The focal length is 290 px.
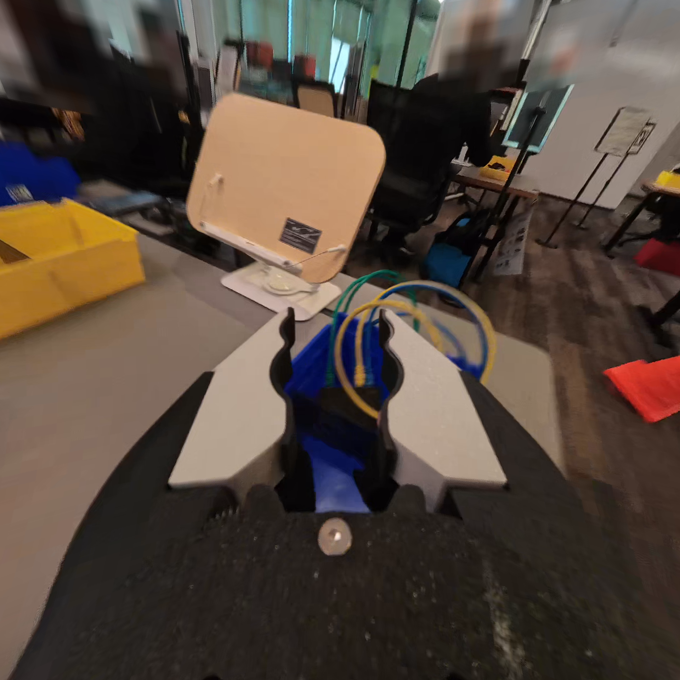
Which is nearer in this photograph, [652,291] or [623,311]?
[623,311]

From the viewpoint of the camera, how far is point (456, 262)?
79.62 inches

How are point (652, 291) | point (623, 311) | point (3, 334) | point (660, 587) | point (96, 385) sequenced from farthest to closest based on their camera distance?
point (652, 291)
point (623, 311)
point (660, 587)
point (3, 334)
point (96, 385)

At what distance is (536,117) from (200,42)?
630.2 cm

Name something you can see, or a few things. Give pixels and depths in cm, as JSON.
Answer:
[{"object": "blue bin", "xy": [313, 371], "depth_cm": 38.6}, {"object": "switch", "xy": [349, 402], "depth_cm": 37.6}]

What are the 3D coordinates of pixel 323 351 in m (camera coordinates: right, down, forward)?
(-0.023, 0.016, 0.400)

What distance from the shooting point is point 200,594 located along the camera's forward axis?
4.3cm

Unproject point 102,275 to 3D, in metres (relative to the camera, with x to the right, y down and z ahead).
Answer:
(-0.422, -0.115, 0.506)

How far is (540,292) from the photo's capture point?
232.0 cm

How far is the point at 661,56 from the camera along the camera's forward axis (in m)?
3.76

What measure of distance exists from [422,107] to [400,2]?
5.12 meters

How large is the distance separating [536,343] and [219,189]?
193.0cm

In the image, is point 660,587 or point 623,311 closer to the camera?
point 660,587

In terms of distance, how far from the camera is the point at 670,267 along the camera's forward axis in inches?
118.94

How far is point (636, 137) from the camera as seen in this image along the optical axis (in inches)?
99.58

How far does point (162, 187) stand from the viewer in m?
1.19

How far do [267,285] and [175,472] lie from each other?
23.07 inches

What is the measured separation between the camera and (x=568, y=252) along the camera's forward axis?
317.5cm
